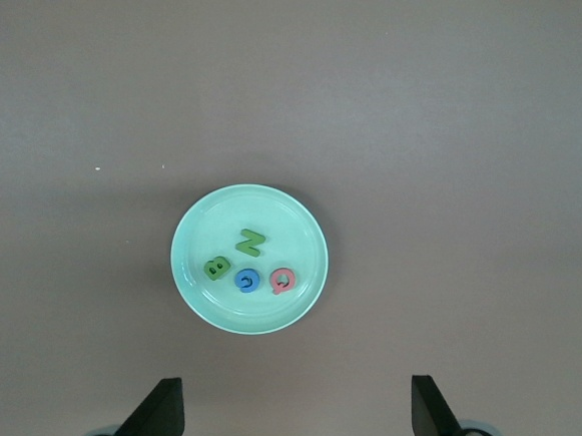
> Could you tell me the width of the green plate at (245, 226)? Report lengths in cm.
19.8cm
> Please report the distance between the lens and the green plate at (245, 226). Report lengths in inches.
19.8in
